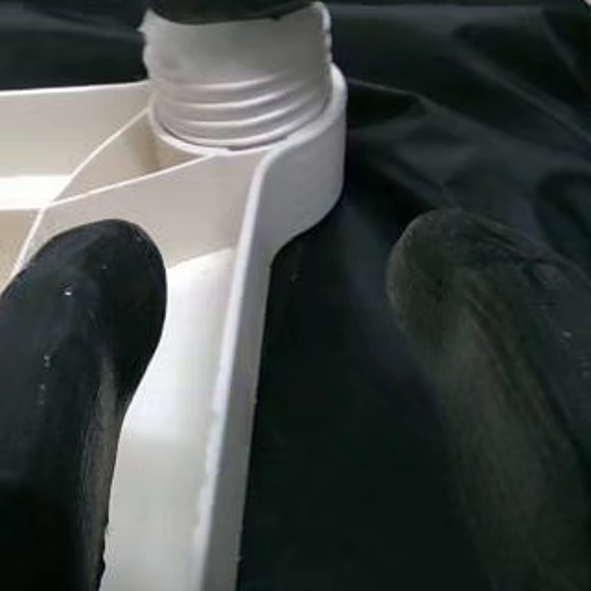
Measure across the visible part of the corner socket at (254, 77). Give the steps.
Real span ≈ 4.4 cm
Opposite edges: (149, 84), (331, 73)
Span in the image = √((331 − 149)² + (84 − 73)²) = 182 px
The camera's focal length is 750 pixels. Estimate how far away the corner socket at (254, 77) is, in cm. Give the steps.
Depth = focal length × real span ÷ span in the image = 750 × 4.4 ÷ 182 = 18.1 cm
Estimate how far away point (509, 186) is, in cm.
20.5
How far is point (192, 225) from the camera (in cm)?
17.9
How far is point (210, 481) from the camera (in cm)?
11.6
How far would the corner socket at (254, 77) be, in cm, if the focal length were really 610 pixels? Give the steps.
Depth = focal length × real span ÷ span in the image = 610 × 4.4 ÷ 182 = 14.7 cm
